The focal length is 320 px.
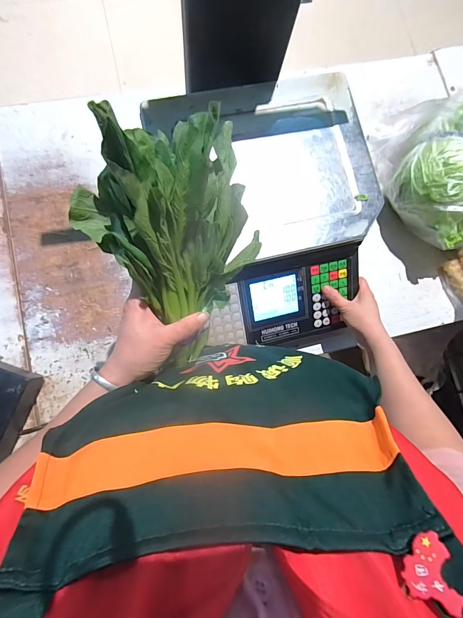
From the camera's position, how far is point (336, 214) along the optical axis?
0.509 meters

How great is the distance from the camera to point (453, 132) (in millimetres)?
542

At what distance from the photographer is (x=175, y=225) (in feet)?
0.944

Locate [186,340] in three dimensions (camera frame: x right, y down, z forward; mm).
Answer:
(-52, 37, 367)

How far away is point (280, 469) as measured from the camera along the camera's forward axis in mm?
213

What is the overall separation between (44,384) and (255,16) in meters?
0.671

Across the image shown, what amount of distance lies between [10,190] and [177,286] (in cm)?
49.5

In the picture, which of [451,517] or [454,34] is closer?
[451,517]

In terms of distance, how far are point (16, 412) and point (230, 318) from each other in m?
0.383

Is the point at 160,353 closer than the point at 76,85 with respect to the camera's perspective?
Yes

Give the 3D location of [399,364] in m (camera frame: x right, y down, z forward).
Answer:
(0.246, 0.081, 0.467)

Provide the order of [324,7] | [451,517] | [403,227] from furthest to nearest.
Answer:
[324,7]
[403,227]
[451,517]

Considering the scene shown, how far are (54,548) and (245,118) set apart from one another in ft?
1.828

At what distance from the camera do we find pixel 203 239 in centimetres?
31.8

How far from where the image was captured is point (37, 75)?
1375 millimetres

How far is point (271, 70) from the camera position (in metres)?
0.510

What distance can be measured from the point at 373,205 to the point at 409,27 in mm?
1688

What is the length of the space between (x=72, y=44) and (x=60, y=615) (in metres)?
1.895

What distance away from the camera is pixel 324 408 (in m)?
0.268

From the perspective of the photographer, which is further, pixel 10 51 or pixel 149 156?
pixel 10 51

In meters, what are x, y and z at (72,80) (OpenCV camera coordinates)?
(-0.692, -0.997, 1.388)

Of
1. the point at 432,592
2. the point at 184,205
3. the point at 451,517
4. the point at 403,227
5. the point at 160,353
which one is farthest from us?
the point at 403,227

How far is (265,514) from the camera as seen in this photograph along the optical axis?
18.2 cm
